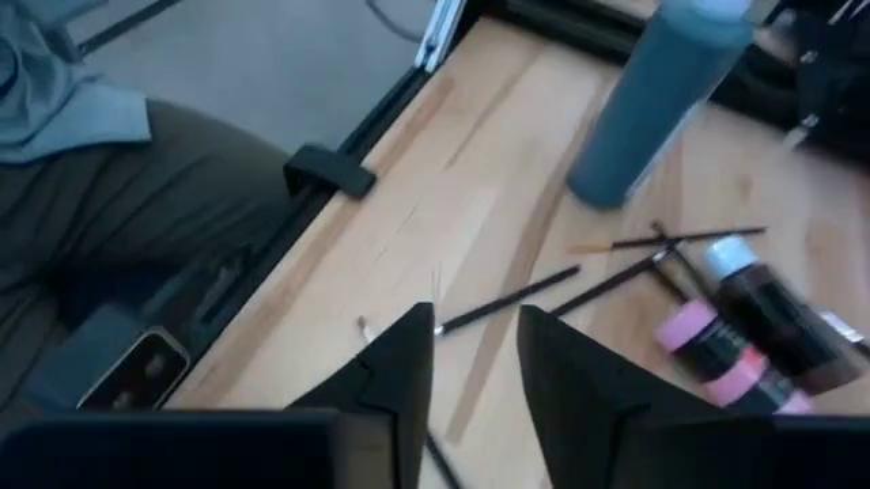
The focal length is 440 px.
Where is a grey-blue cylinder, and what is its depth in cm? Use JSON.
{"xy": [689, 46], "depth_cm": 21.8}
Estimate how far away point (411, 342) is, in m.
0.081
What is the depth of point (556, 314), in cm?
27.0
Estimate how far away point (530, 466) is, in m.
0.224
